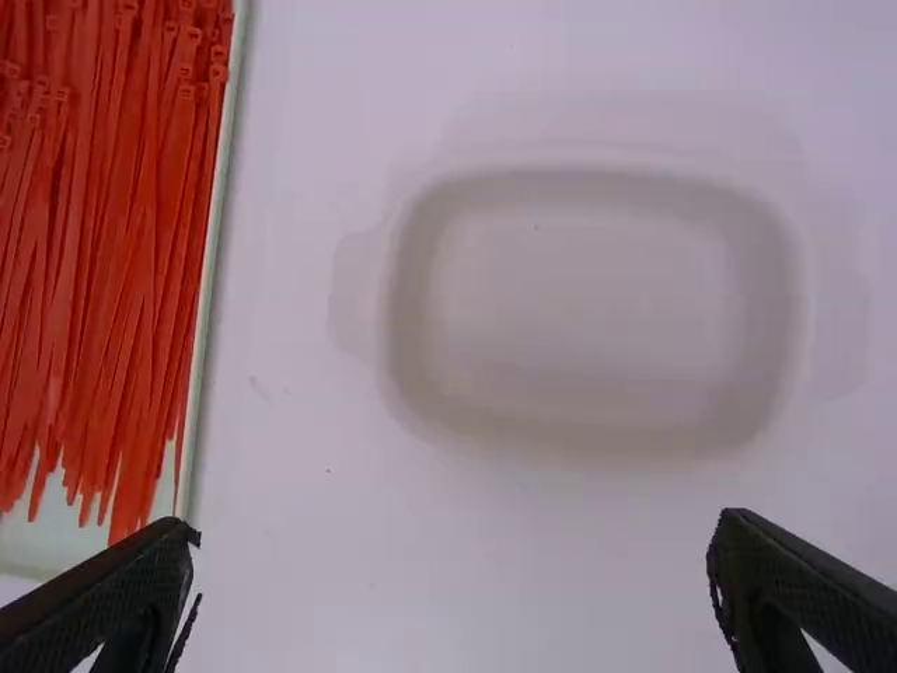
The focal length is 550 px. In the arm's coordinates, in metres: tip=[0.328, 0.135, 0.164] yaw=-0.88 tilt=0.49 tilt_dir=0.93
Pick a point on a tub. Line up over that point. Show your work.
Tub: at (582, 300)
Spot straight below the gripper: (501, 417)
Gap right in the picture ≈ 0.043 m
Gap up in the picture ≈ 0.059 m
Picture right, in the arm's axes = (cos(yaw), sin(yaw)) = (cos(-0.88), sin(-0.88)) = (0.637, -0.771)
Picture up, in the arm's axes = (-sin(yaw), cos(yaw)) = (0.771, 0.637)
Move = gap right × picture right + gap up × picture up = 0.043 × (0.637, -0.771) + 0.059 × (0.771, 0.637) = (0.073, 0.004) m
New position = tip + move = (0.328, 0.135) + (0.073, 0.004) = (0.401, 0.139) m
Distance to move = √(0.073² + 0.004²) = 0.073 m
Lined up to begin with (within 0.02 m)? 0.073 ≥ 0.02, so no
